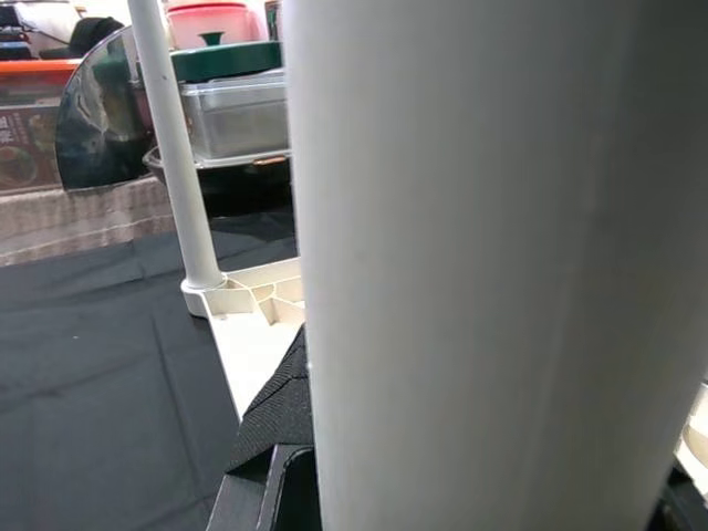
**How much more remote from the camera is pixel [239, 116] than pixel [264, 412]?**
Roughly 69.4 centimetres.

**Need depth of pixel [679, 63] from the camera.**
3.5 centimetres or so.

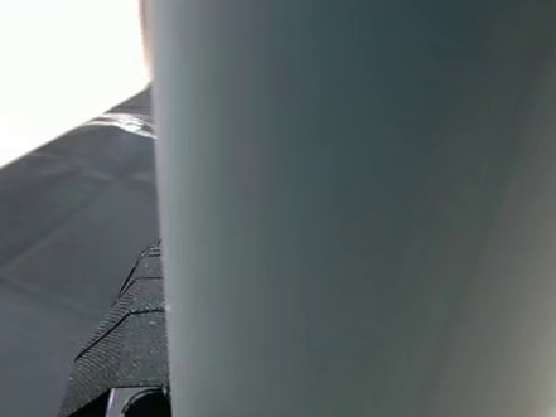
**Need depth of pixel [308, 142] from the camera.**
4.2 centimetres or so.

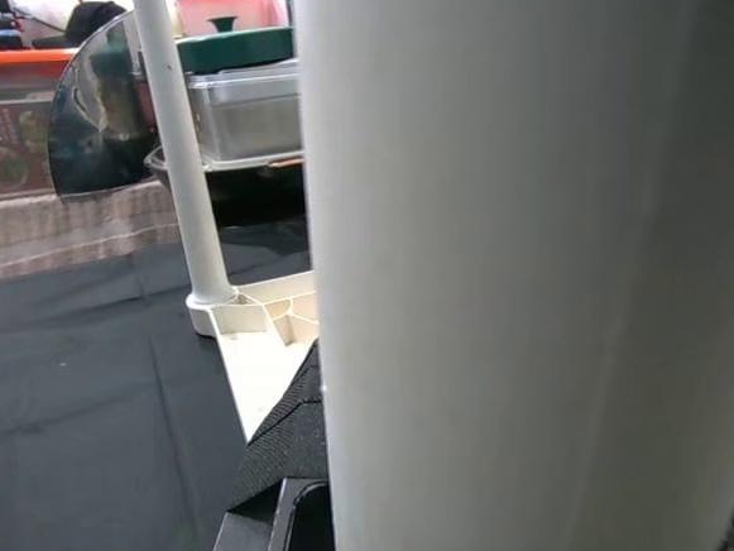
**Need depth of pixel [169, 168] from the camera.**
46.2 centimetres or so.

